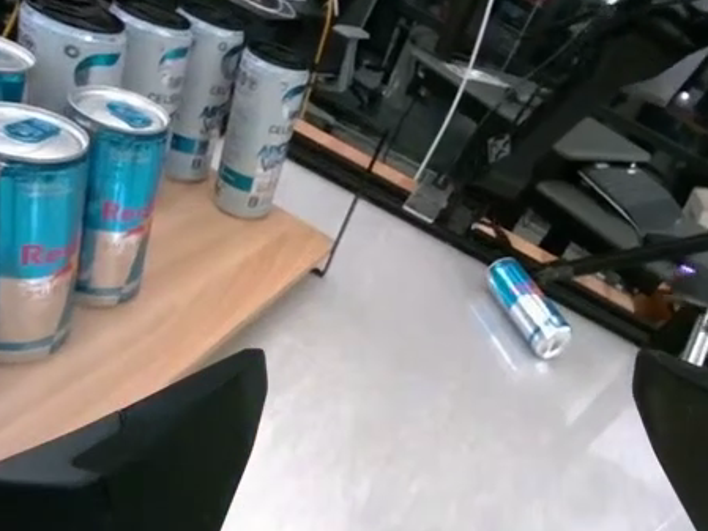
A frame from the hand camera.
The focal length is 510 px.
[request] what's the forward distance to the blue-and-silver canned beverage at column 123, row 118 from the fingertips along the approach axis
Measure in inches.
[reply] 7.7 in
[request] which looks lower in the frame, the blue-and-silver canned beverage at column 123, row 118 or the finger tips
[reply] the finger tips
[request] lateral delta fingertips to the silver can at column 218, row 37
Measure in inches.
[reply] 6.5 in left
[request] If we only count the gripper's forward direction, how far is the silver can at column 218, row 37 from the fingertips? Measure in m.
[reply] 0.373 m
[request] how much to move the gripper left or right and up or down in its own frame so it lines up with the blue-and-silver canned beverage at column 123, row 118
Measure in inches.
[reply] 6.4 in left, 1.7 in up
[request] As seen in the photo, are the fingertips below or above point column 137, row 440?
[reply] above
